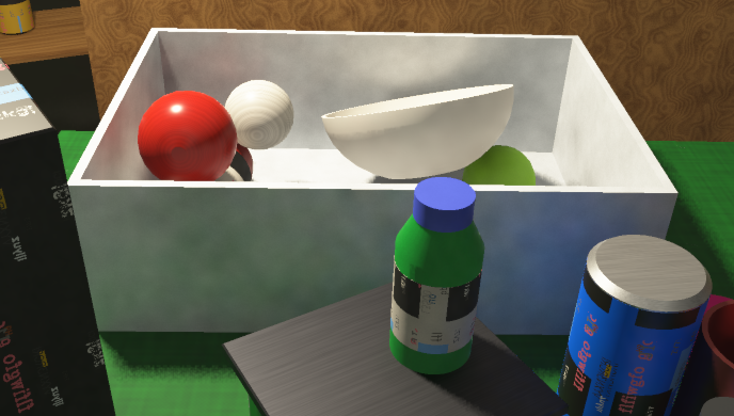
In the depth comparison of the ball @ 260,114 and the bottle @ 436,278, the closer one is the bottle.
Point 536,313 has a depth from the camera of 0.558 meters.
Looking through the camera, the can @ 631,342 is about 0.429 meters away.
